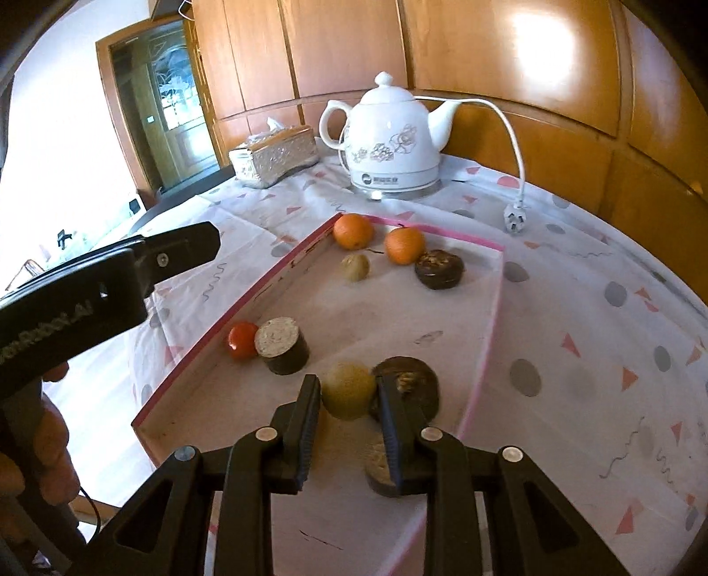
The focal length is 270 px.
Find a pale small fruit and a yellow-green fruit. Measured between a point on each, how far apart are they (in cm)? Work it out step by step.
Pale small fruit: at (355, 267), depth ≈ 24.7 cm
Yellow-green fruit: at (348, 395), depth ≈ 10.7 cm
Difference in the image plane ≈ 7.3 cm
Depth difference = 24.7 − 10.7 = 14.0 cm
Distance = √(difference in the image plane² + depth difference²) = √(7.3² + 14.0²) = 15.8 cm
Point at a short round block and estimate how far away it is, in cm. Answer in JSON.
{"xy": [283, 344], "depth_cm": 17.9}
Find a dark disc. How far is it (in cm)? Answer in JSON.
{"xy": [412, 390], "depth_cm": 14.4}
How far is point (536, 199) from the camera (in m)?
0.32
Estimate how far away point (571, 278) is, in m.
0.21
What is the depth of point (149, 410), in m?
0.15
